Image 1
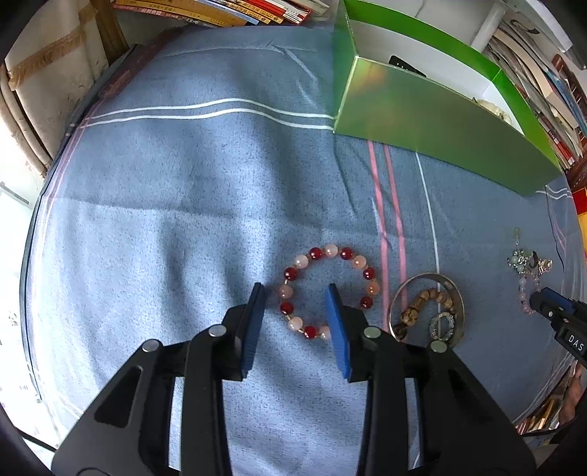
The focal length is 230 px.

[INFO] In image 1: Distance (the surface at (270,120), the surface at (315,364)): 177 millimetres
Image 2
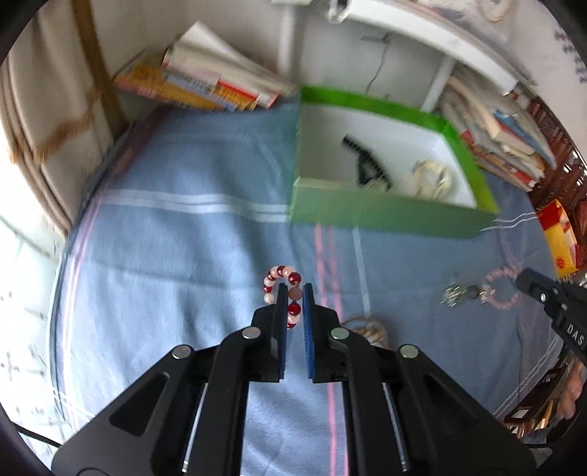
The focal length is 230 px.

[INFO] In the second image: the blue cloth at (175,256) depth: 226 millimetres
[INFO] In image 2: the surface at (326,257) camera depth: 242 millimetres
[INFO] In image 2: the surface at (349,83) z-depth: 446 millimetres
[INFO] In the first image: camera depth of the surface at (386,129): 147 millimetres
